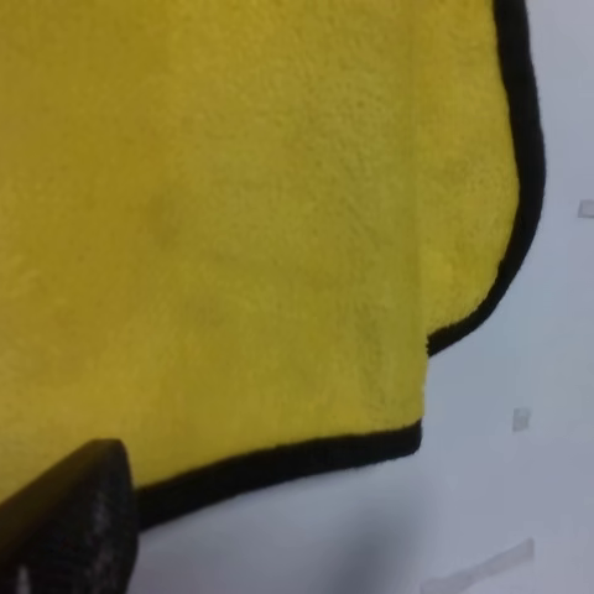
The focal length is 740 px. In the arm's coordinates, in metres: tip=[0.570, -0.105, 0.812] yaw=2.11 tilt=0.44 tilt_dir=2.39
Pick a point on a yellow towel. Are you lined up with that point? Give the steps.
Yellow towel: pixel (251, 197)
Where the gripper would land: (273, 350)
Error right in the image: about -0.004 m
Error up in the image: about 0.038 m
Image right, in the arm's axes = (cos(yaw), sin(yaw)) = (cos(2.11), sin(2.11)) = (-0.513, 0.858)
Image up, in the arm's axes = (-sin(yaw), cos(yaw)) = (-0.858, -0.513)
Move = error right * image right + error up * image up = -0.004 * (-0.513, 0.858) + 0.038 * (-0.858, -0.513) = (-0.031, -0.023) m
New position = tip + move = (0.570, -0.105) + (-0.031, -0.023) = (0.539, -0.128) m
Distance to move = sqrt((-0.031)^2 + (-0.023)^2) = 0.039 m
Lined up (within 0.02 m)? 0.039 >= 0.02, so no
